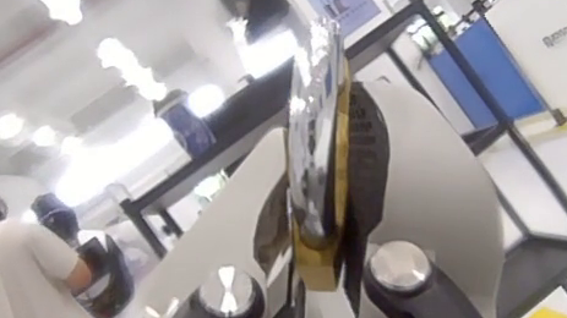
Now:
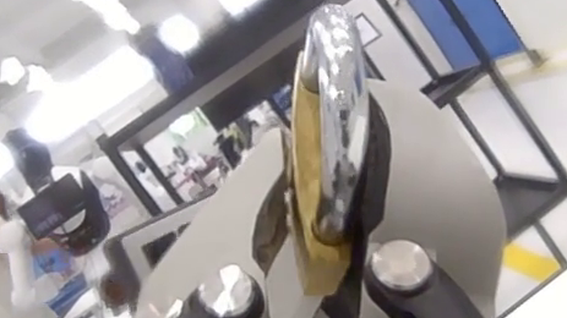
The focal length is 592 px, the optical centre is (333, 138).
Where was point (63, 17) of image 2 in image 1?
[93, 86]
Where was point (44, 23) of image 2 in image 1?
[76, 92]
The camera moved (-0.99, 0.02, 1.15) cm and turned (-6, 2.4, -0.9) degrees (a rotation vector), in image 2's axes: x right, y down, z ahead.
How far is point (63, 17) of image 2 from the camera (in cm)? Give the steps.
In image 1: (93, 86)
Lens distortion: small
With the camera's turn undone = (93, 86) rotated by (6, -2.4, 0.9) degrees = (61, 17)
Disparity in x = 61 − 63 = -2 px, too small to triangulate
Depth by eye ≈ 578.5 cm
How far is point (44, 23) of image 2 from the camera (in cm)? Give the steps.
In image 1: (76, 92)
Lens distortion: small
With the camera's turn undone = (76, 92) rotated by (6, -2.4, 0.9) degrees = (43, 23)
Disparity in x = 43 − 44 = -1 px, too small to triangulate
Depth by eye ≈ 573.3 cm
